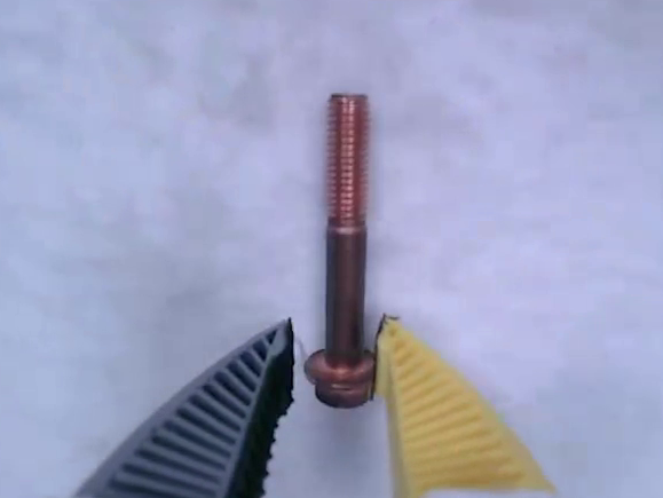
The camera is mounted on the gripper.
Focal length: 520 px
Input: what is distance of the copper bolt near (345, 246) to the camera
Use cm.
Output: About 12.0 cm.
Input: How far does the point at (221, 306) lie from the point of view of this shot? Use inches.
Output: About 5.6 in.
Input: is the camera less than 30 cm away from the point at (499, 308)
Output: Yes.
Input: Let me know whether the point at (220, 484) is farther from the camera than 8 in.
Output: No.
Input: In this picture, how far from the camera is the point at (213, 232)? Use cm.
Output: About 13.6 cm.
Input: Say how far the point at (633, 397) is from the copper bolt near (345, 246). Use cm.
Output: About 8.6 cm.
